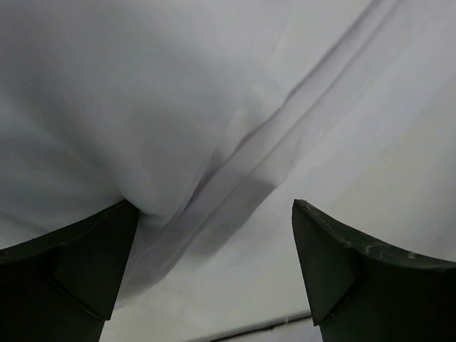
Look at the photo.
<question>Does the end effector need a leftward or rightward shift to align with the white cloth seen at (142, 107)?</question>
<answer>Left</answer>
